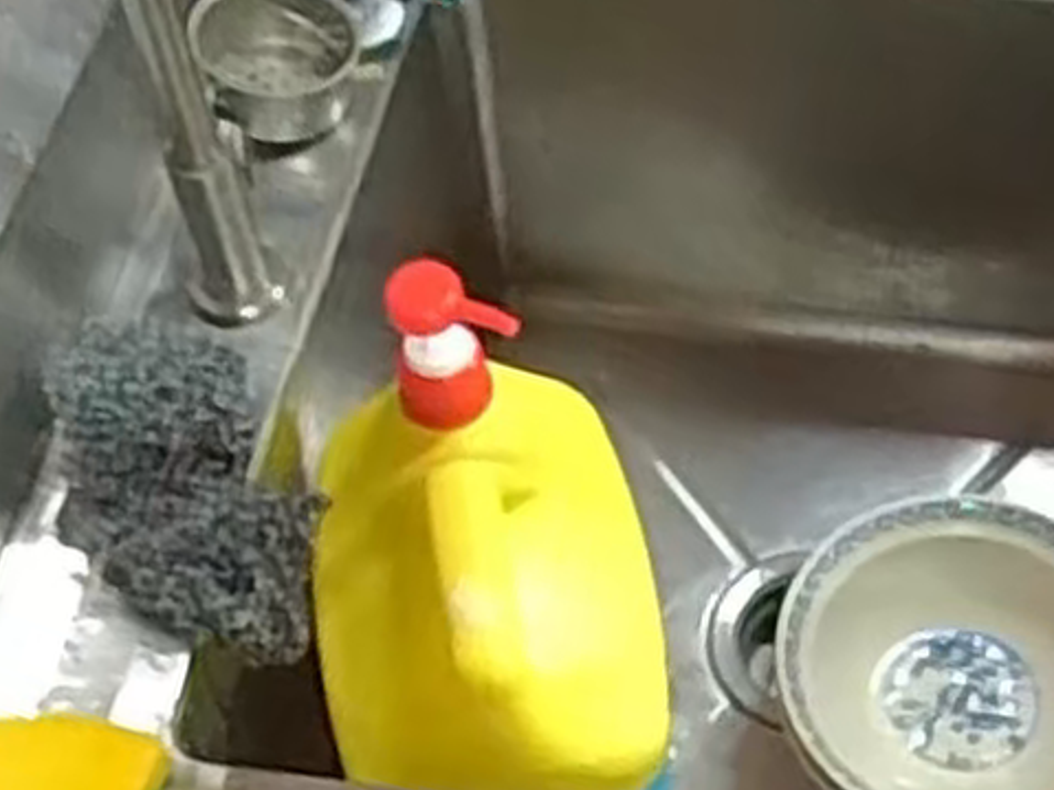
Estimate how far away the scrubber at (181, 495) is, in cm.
62.7
